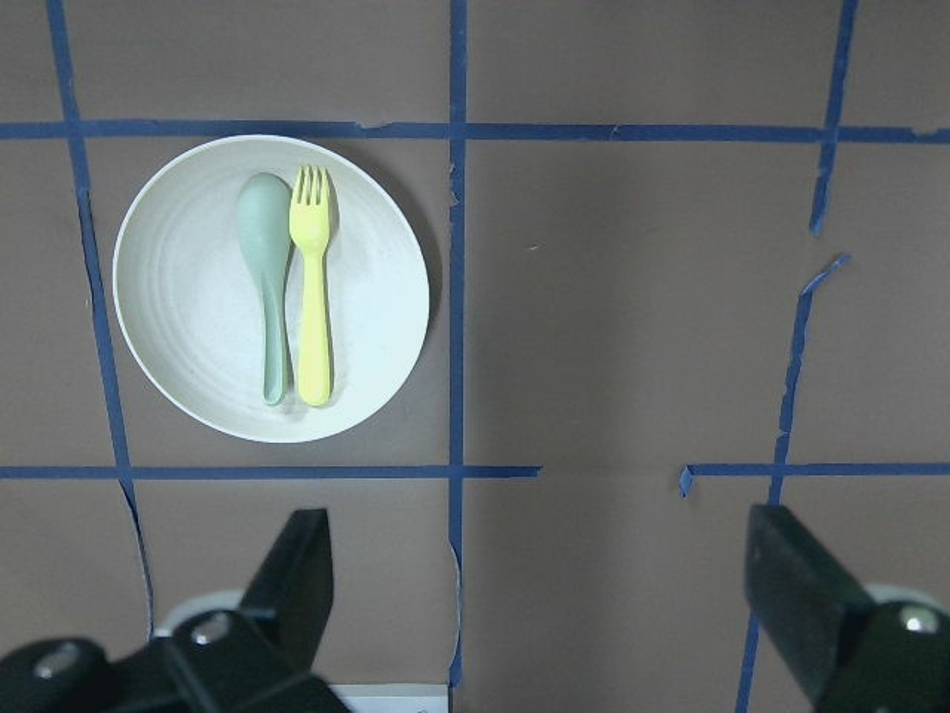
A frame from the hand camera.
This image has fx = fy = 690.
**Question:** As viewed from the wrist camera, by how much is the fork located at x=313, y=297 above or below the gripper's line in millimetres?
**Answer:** 13 up

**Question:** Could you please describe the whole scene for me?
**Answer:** The view looks down on a brownish-grey surface marked with a grid of blue tape, which is broken or peeling in places. A white plate holding a pale green spoon and a yellow fork sits at the upper left. Dark gripper fingers appear at the lower left and lower right.

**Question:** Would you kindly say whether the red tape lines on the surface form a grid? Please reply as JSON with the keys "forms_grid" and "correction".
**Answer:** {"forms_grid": true, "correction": "The tape lines are blue, not red."}

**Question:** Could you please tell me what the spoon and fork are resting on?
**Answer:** A round white plate

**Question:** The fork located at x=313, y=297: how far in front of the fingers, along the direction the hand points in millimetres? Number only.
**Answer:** 302

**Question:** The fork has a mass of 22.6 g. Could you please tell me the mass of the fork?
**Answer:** The fork has a mass of 22.6 g.

